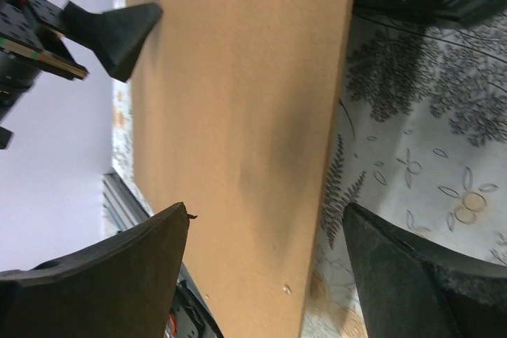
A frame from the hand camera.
How far ahead, along the approach direction, is the brown board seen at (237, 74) from the gripper fingers (meters)? No need to be exact.
0.08m
Verify: TCP axis passes within 0.05m of the brown board.
Yes
